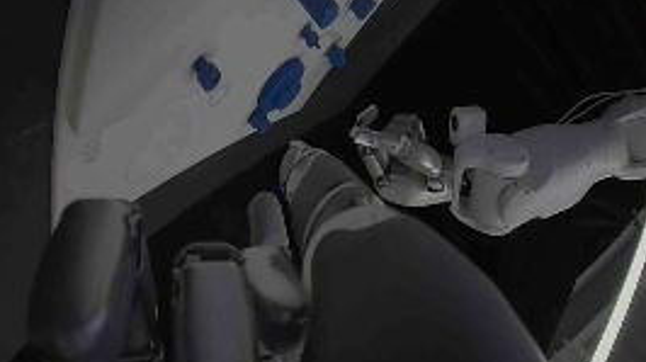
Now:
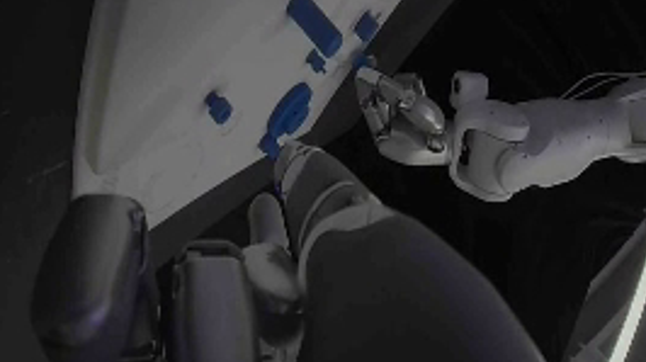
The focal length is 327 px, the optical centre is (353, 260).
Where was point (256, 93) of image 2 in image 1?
[246, 64]
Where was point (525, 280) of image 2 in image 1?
[512, 273]
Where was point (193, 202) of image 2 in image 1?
[178, 174]
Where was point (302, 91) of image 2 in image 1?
[294, 65]
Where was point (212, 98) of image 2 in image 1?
[200, 63]
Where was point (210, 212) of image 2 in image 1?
[196, 186]
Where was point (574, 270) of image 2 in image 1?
[561, 266]
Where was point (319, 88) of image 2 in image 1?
[312, 65]
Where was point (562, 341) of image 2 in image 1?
[546, 336]
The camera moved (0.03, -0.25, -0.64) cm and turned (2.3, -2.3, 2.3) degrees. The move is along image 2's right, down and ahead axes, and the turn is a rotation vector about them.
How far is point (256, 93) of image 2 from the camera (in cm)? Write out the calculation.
Match in image 1: (246, 64)
Lens distortion: too large to triangulate
Estimated depth: about 26.0 cm
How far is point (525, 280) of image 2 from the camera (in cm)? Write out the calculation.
Match in image 1: (512, 273)
Lens distortion: too large to triangulate
Estimated depth: about 108.8 cm
